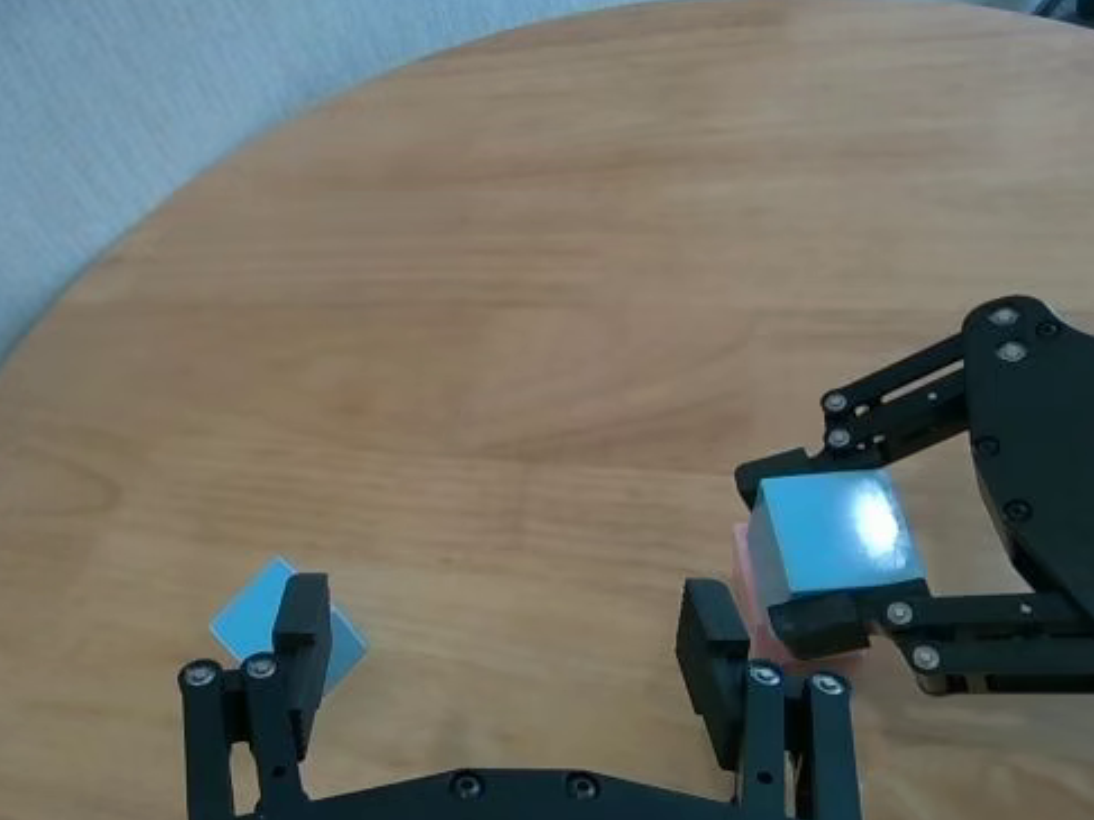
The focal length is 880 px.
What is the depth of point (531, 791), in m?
0.113
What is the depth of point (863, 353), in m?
0.308
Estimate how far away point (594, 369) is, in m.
0.336
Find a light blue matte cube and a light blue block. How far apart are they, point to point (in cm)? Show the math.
Light blue matte cube: pixel (827, 533), depth ≈ 20.4 cm
Light blue block: pixel (243, 623), depth ≈ 27.0 cm
Difference in the image plane ≈ 15.6 cm
Depth difference = 27.0 − 20.4 = 6.6 cm
Straight-line distance = √(difference in the image plane² + depth difference²) = √(15.6² + 6.6²) = 16.9 cm
